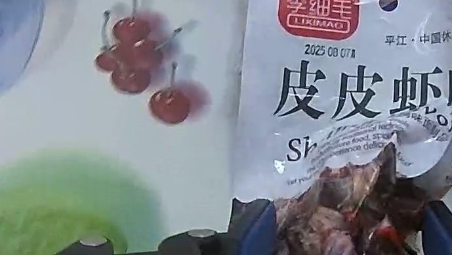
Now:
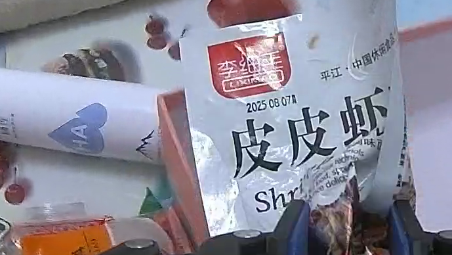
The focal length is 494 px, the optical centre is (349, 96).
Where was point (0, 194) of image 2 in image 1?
out of view
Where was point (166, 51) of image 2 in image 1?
out of view
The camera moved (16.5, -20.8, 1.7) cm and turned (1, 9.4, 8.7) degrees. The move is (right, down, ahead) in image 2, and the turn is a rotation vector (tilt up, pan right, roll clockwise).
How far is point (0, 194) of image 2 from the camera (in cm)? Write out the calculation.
Match in image 1: out of view, so can't triangulate
Estimated depth ≈ 30.5 cm
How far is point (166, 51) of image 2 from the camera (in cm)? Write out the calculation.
Match in image 1: out of view, so can't triangulate
Estimated depth ≈ 43.5 cm
